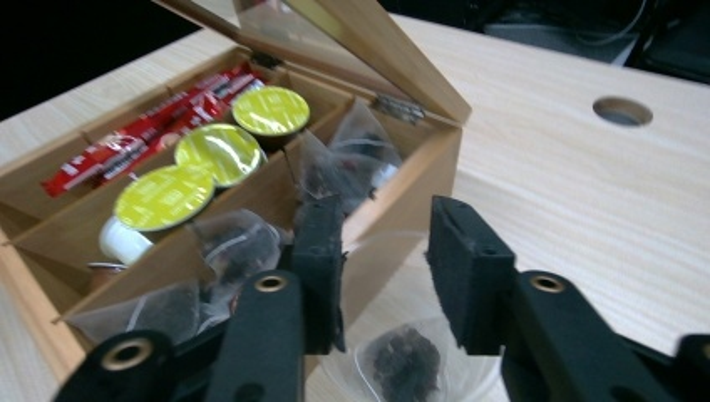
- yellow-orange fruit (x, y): can't see any yellow-orange fruit
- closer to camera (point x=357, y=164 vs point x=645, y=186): point x=357, y=164
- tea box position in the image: x=252, y=168
